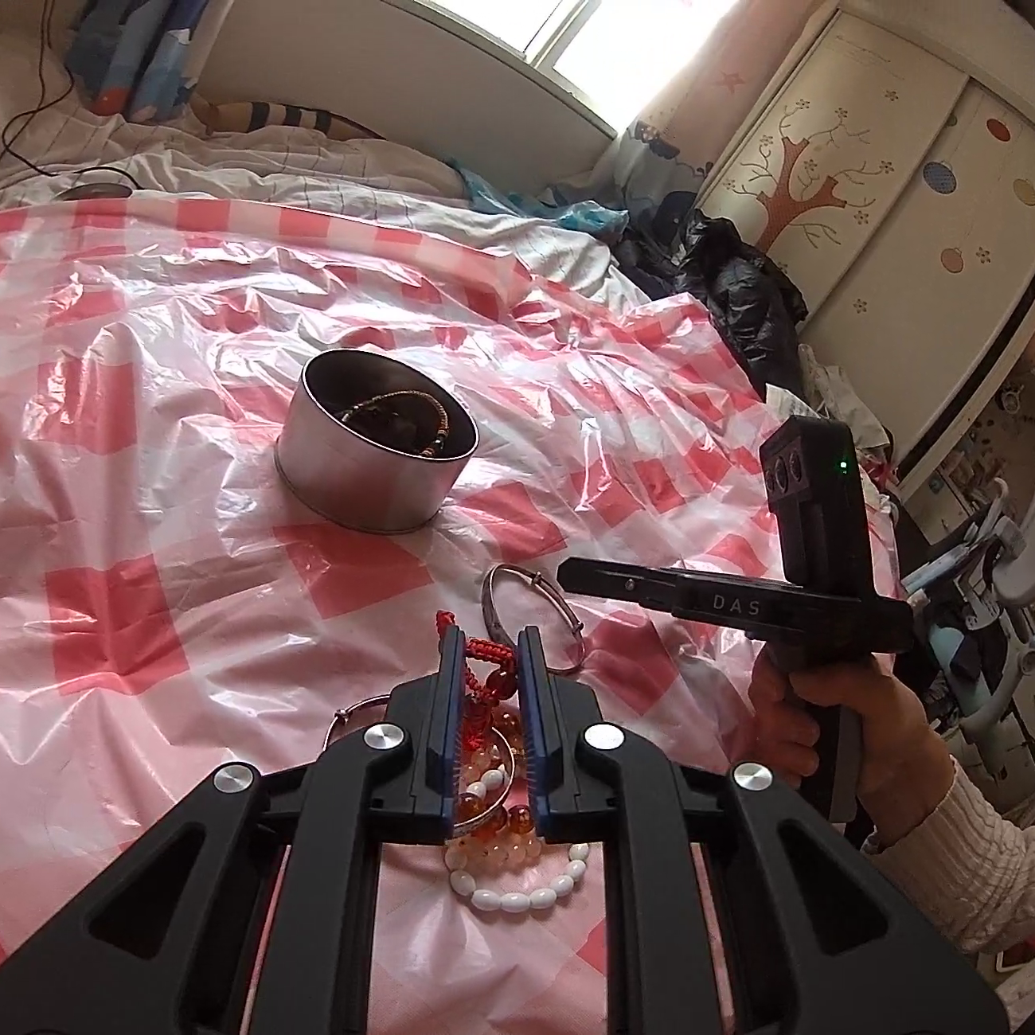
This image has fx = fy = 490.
Query: Looking at the picture, what's the actual width of the round metal tin?
A) 4.9 cm
B) 16.1 cm
C) 8.9 cm
Result: C
Query: Range to the round metal tin?
A) 21.1 cm
B) 39.0 cm
Result: A
Query: Quick one: depth of the red-checked plastic sheet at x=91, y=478?
A) 15.8 cm
B) 24.0 cm
Result: A
